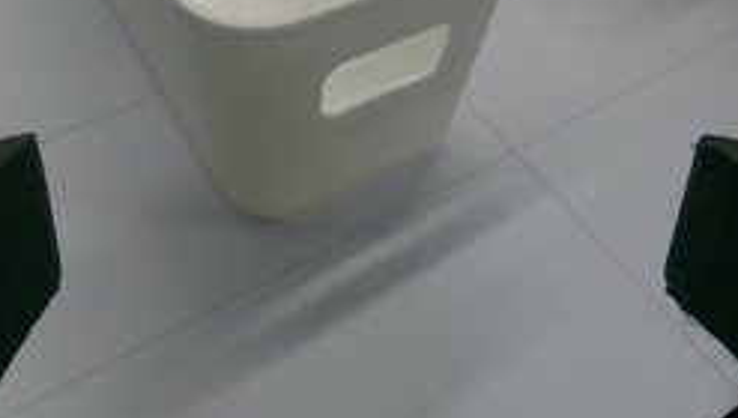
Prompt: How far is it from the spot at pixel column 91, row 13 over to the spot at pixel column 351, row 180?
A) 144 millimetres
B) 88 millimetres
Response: A

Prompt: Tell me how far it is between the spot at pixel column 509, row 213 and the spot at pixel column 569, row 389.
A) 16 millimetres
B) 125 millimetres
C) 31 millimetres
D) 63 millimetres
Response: D

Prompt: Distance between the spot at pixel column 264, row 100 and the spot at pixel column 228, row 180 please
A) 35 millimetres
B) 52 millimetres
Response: B

